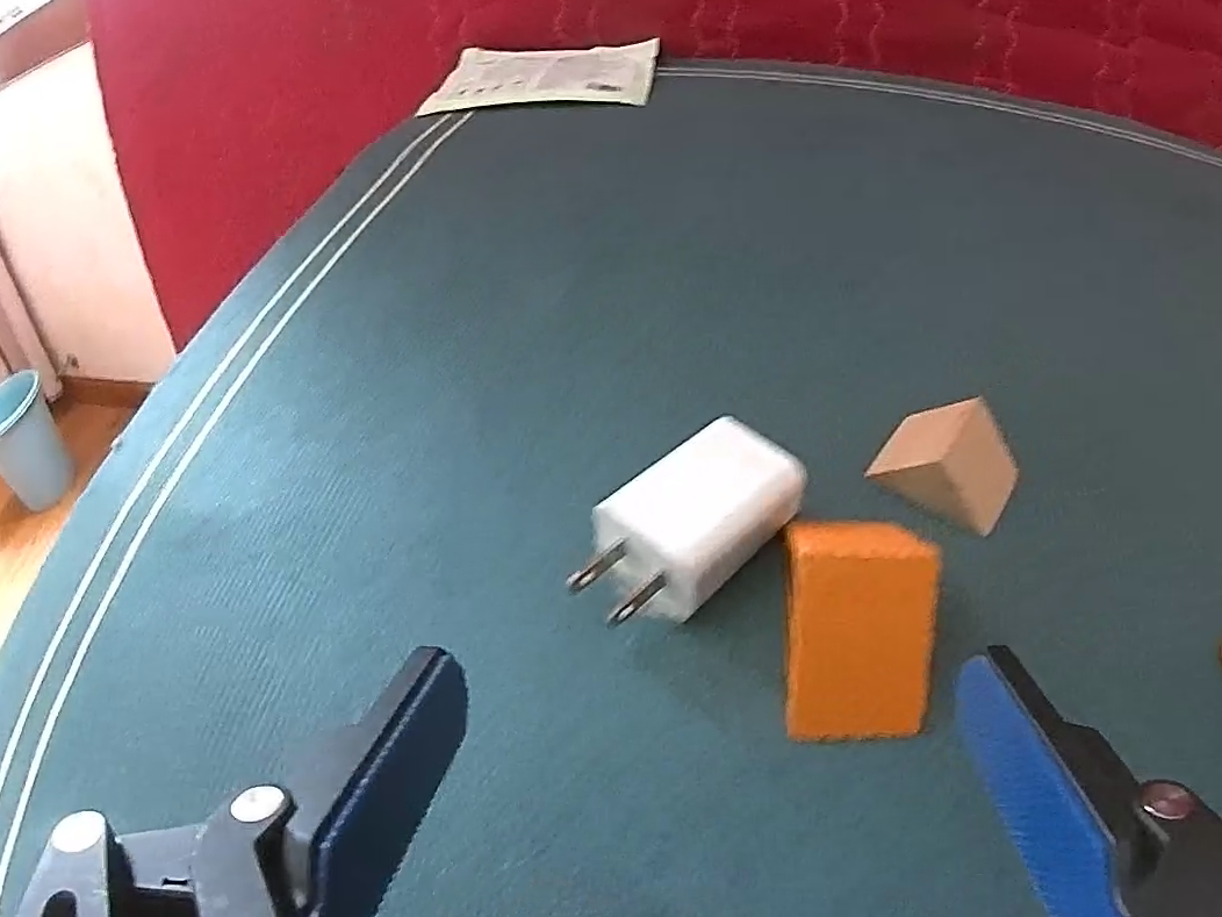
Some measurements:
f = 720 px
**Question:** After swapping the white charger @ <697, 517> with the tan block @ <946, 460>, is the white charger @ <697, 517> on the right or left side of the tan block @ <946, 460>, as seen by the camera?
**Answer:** Right

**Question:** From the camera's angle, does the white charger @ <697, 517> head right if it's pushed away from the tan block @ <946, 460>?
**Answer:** No

